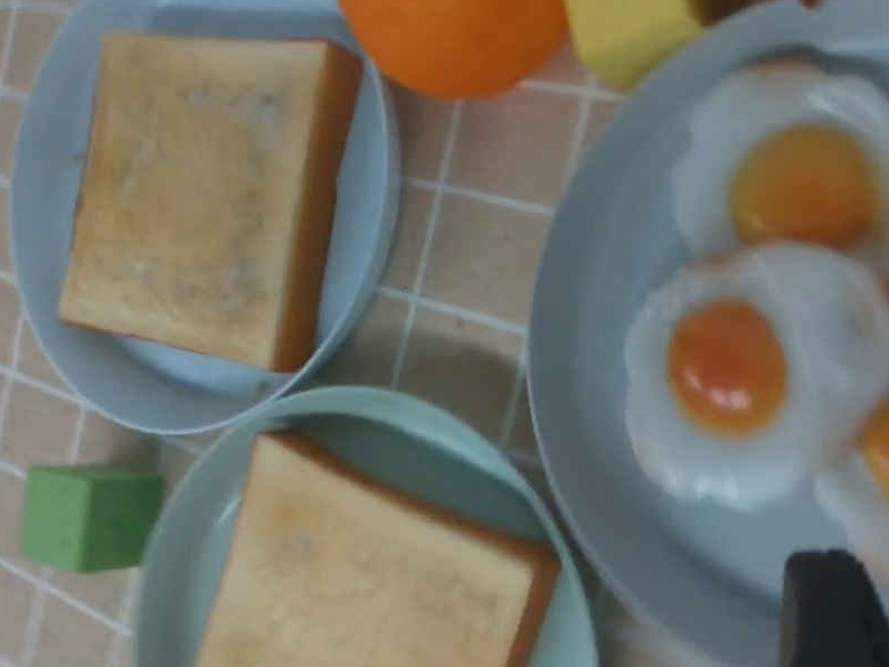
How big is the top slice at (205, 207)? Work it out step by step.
True span ≈ 11.5 cm
Edge pixels: (181, 347), (234, 41)
Apparent span = √((234 - 181)² + (347 - 41)²) = 311 px
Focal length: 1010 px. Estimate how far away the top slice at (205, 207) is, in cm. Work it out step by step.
Depth = focal length × true span / apparent span = 1010 × 11.5 / 311 = 37.3 cm
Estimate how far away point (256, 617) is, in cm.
35.4
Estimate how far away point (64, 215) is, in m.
0.428
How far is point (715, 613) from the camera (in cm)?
28.9
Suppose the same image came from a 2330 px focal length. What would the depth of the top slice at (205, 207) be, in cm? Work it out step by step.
Depth = focal length × true span / apparent span = 2330 × 11.5 / 311 = 86.2 cm
